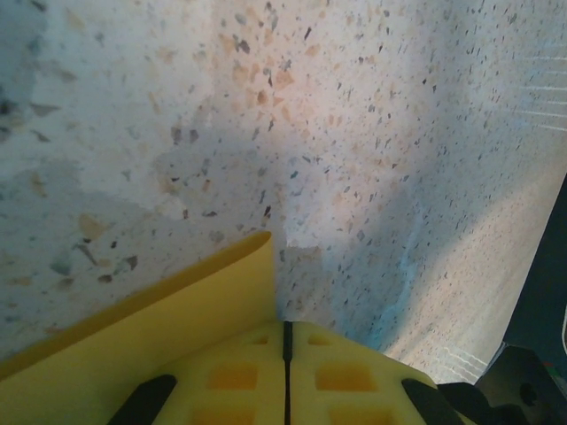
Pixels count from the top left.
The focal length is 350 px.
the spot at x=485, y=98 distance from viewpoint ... 15.3 cm.
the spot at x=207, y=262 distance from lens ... 7.0 cm.
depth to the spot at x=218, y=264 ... 7.2 cm.
